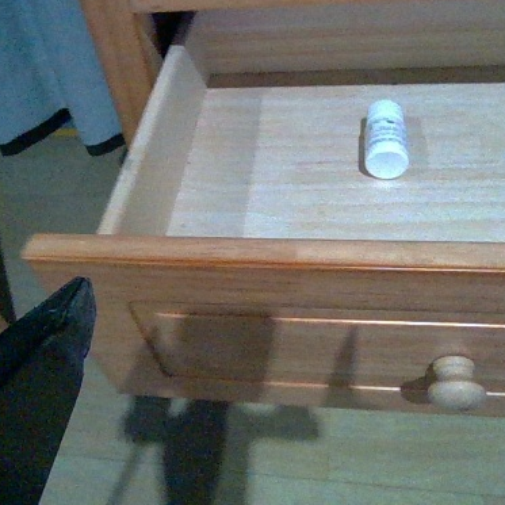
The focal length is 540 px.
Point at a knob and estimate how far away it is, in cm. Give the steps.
Position in the image: (454, 390)
Edges: (456, 356), (456, 410)
Span in the image = 410 - 356 = 54 px
Physical span: about 2.4 cm
Distance = focal length * physical span / span in the image = 540 * 2.4 / 54 = 24.0 cm
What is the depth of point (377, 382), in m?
0.274
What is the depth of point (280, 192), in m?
0.376
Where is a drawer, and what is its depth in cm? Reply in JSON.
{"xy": [261, 271], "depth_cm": 21.3}
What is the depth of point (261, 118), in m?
0.427
